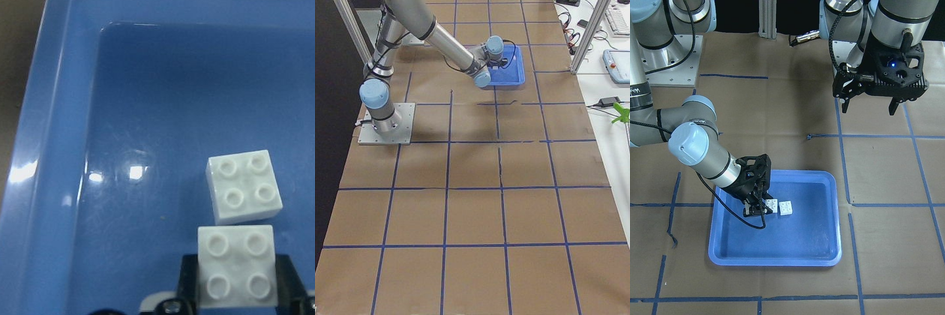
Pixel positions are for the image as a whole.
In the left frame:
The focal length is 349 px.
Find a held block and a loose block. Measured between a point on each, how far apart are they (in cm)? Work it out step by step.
Held block: pixel (237, 265), depth ≈ 14.4 cm
Loose block: pixel (244, 185), depth ≈ 17.3 cm
Gap across the image ≈ 3.1 cm
Depth gap = 17.3 − 14.4 = 2.9 cm
Distance = √(gap across the image² + depth gap²) = √(3.1² + 2.9²) = 4.2 cm
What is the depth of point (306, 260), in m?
0.180
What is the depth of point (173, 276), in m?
0.172
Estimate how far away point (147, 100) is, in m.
0.212
